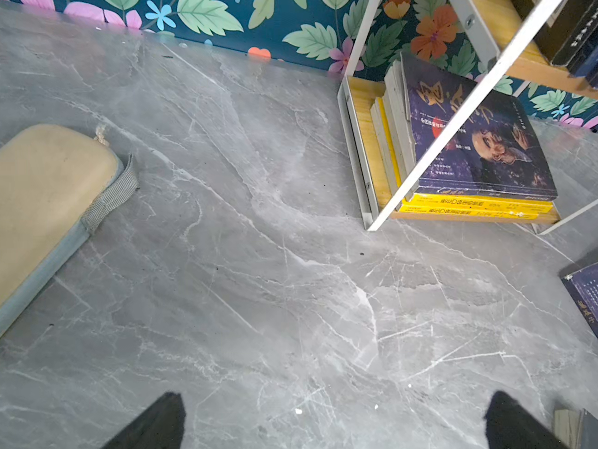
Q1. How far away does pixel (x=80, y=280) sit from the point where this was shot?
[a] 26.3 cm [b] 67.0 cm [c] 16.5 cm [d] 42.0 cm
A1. [a] 26.3 cm

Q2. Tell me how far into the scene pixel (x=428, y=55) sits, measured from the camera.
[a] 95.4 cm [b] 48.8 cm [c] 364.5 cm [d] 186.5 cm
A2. [b] 48.8 cm

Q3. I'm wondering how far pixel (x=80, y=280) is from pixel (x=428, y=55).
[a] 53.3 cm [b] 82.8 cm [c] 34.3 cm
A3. [a] 53.3 cm

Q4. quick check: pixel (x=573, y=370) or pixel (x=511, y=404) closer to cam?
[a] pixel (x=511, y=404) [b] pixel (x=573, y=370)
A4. [a] pixel (x=511, y=404)

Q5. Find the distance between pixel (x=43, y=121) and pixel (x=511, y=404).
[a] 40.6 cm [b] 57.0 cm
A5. [a] 40.6 cm

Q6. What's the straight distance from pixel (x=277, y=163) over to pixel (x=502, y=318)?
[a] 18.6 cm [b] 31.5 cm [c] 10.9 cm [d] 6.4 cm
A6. [b] 31.5 cm

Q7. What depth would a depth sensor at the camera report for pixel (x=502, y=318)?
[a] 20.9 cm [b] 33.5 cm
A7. [b] 33.5 cm

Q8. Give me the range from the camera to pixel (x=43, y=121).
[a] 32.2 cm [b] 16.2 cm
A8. [a] 32.2 cm

